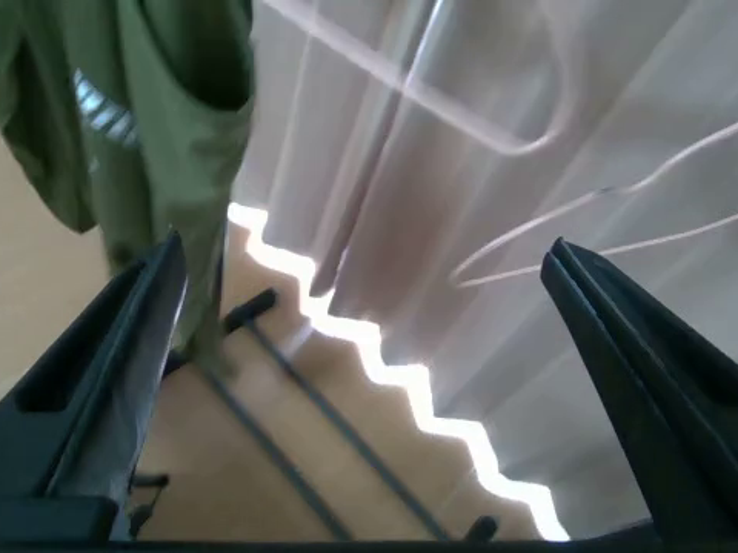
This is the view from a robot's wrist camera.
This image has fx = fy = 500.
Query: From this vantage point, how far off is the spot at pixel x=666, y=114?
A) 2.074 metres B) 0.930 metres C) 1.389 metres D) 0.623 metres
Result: D
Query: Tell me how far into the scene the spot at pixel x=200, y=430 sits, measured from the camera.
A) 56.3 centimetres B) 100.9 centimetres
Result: B
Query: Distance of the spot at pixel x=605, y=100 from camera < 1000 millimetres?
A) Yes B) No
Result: A
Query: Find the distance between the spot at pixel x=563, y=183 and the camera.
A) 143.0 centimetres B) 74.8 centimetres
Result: B
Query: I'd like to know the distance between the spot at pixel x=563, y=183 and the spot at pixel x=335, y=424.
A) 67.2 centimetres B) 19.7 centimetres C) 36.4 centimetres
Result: A
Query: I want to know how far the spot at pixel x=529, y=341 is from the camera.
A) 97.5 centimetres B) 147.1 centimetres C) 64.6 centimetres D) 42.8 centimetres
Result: A
